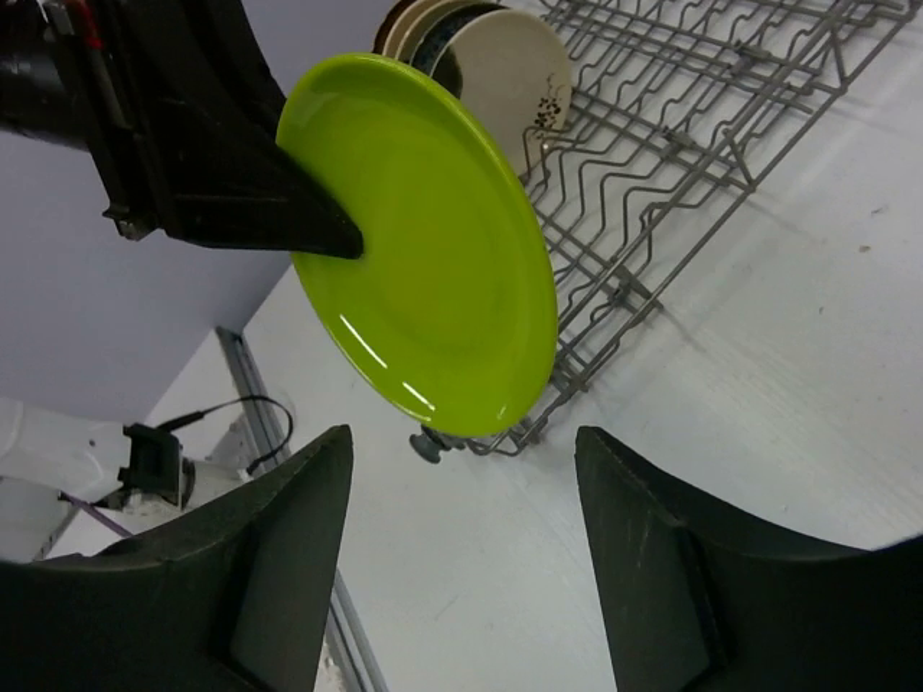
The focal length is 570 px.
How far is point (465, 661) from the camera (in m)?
0.434
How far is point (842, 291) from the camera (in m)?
0.358
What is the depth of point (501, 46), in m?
0.477
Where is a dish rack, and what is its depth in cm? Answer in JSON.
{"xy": [697, 92], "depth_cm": 47.1}
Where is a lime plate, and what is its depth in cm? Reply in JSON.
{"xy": [443, 316], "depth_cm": 23.7}
